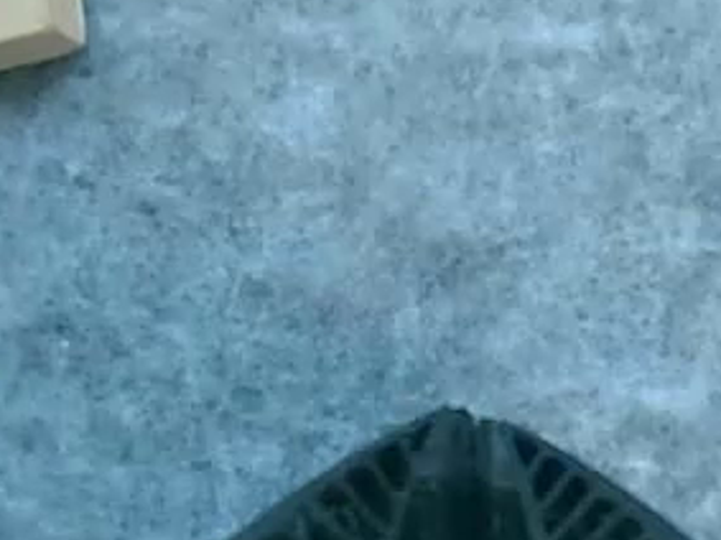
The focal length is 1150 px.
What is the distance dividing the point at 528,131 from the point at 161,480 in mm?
62

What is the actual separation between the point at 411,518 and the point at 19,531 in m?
0.061

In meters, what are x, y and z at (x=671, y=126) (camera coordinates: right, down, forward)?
(0.038, -0.018, 0.137)

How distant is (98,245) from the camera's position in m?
0.153

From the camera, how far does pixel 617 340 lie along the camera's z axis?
13.6 cm

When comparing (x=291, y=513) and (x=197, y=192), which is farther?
(x=197, y=192)

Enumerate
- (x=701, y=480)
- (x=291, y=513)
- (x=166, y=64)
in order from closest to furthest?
(x=291, y=513) < (x=701, y=480) < (x=166, y=64)

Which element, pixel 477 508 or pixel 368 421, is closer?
pixel 477 508

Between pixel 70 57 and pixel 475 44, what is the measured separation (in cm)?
5.3

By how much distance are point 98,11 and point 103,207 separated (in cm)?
2.6

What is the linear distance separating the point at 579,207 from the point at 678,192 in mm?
12

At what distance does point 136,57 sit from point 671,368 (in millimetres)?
79

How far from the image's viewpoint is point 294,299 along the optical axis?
0.146m

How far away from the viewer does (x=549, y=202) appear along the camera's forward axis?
14.0cm

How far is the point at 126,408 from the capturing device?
0.490 feet

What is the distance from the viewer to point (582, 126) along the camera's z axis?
14.0 cm

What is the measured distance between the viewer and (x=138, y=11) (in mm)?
155

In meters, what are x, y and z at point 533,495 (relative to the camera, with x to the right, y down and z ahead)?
(0.016, 0.022, 0.109)

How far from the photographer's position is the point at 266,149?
149 mm

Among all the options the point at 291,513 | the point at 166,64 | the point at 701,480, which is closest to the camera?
the point at 291,513

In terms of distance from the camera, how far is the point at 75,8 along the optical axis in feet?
0.494

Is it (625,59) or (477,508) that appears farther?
(625,59)

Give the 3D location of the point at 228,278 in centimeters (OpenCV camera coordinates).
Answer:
(-1.6, 0.1, 14.8)
